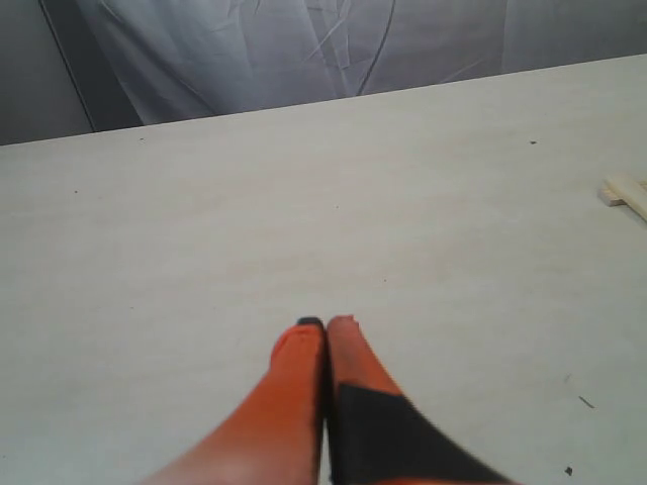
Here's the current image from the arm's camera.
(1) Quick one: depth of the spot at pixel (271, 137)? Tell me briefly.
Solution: Estimated at 59.8 centimetres.
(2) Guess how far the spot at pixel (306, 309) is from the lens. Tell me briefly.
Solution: Close to 35.7 centimetres.
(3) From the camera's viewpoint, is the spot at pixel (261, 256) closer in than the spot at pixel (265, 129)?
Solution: Yes
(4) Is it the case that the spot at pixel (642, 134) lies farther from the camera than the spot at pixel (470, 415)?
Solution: Yes
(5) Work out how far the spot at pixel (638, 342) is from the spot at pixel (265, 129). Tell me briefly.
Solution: 44.9 centimetres
